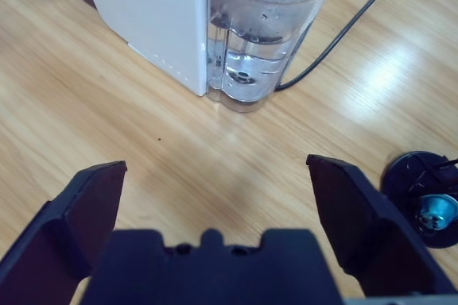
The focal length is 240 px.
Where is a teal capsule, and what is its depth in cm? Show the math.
Pixel: (435, 210)
Edges: (437, 194), (437, 230)
Size in pixels = 230 - 194 = 36 px
Physical size ≈ 3.5 cm
Depth = focal length * physical size / size in pixels = 240 * 3.5 / 36 = 23.3 cm
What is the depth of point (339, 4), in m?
0.339
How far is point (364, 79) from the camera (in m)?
0.306
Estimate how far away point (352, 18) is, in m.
0.328
